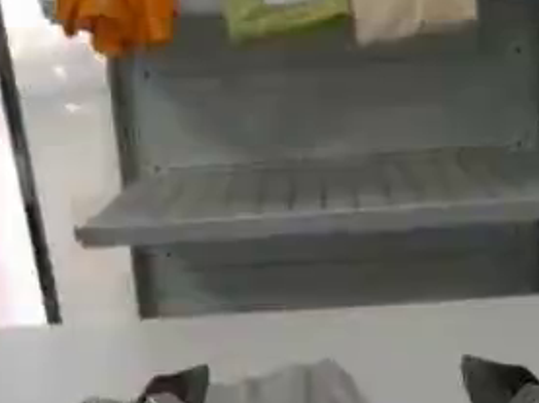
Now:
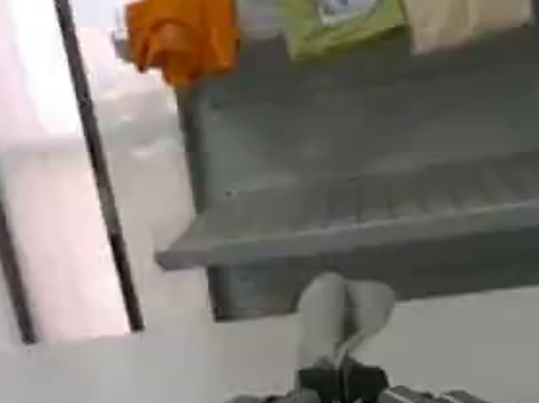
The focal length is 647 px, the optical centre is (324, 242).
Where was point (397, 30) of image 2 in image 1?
[340, 18]
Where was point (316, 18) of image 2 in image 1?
out of view
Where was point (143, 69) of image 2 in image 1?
[70, 32]
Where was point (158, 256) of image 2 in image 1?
[79, 231]
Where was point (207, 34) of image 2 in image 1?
[142, 3]
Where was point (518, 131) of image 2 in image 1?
[455, 127]
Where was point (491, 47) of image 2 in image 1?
[434, 41]
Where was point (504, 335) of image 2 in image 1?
[427, 353]
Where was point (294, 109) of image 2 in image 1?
[231, 86]
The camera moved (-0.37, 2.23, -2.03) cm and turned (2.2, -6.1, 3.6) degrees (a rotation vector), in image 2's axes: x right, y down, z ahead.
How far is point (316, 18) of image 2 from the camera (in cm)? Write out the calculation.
Match in image 1: out of view, so can't triangulate
Depth by eye ≈ 101.2 cm
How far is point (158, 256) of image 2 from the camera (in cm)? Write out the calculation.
Match in image 1: (79, 231)
Lens distortion: small
With the camera's turn undone = (79, 231) rotated by (-2.2, 6.1, -3.6) degrees = (155, 269)
Parallax in y = 269 - 256 = 13 px
Pixels from centre = 269 - 242 = 27 px
Depth = (focal length · move down - pixels from centre · move ahead) / parallax = (647 · 2.23 - 27 · (-2.03)) / 13 = (1442.81 - (-54.81)) / 13 = 1497.62 / 13 = 115.2 cm
